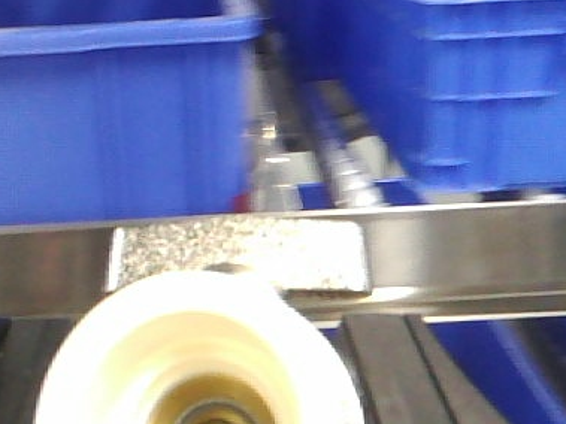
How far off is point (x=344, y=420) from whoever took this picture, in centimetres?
~10.0 centimetres
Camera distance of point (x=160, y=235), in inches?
~17.2 inches
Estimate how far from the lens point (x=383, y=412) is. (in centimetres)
~9.8 centimetres
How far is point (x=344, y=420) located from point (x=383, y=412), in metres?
~0.005 metres
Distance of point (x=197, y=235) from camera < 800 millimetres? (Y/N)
Y
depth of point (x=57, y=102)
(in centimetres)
~51.6 centimetres
